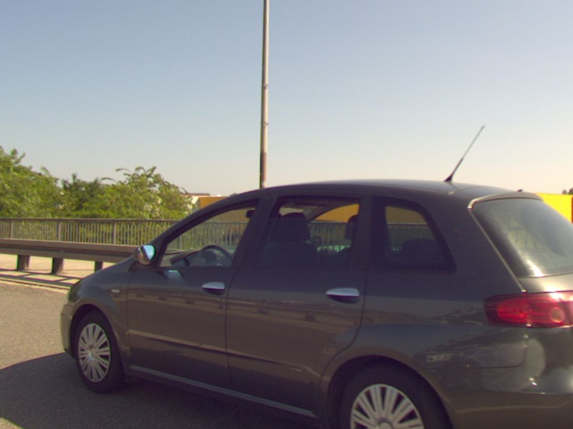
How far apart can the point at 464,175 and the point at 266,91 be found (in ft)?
33.1

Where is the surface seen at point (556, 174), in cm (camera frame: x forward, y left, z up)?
(271, -124, 18)

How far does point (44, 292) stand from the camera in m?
10.5

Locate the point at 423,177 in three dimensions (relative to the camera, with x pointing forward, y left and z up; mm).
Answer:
(3338, -767, 203)

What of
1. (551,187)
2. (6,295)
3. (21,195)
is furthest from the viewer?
(21,195)

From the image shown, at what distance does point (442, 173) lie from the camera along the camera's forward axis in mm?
3045

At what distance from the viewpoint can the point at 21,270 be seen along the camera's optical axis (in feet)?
42.6

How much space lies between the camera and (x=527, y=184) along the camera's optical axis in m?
2.73

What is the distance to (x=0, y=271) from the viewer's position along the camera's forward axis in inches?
529

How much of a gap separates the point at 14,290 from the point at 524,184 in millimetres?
9966

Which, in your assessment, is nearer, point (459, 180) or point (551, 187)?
point (551, 187)

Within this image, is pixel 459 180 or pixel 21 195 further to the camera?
pixel 21 195

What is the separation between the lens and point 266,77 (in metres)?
12.8

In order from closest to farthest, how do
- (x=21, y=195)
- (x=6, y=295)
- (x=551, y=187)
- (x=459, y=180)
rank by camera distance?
(x=551, y=187) → (x=459, y=180) → (x=6, y=295) → (x=21, y=195)

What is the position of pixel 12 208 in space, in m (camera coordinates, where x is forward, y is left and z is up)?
(36.90, 16.06, 0.40)

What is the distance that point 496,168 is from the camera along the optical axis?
3088 millimetres

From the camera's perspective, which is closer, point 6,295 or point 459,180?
point 459,180

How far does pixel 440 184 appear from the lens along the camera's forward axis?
3066 mm

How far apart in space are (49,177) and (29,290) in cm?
4980

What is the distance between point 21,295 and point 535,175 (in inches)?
377

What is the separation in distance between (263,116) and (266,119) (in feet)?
0.32

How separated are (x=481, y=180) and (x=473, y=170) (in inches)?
9.1

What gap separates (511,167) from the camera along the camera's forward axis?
3.24 meters
